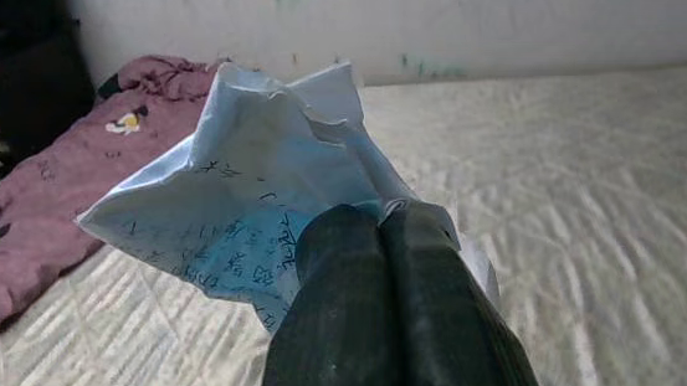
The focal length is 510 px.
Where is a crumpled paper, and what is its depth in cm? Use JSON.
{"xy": [239, 212], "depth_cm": 10.7}
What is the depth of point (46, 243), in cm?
80.4
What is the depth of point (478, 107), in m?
1.075
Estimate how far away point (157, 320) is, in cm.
63.8
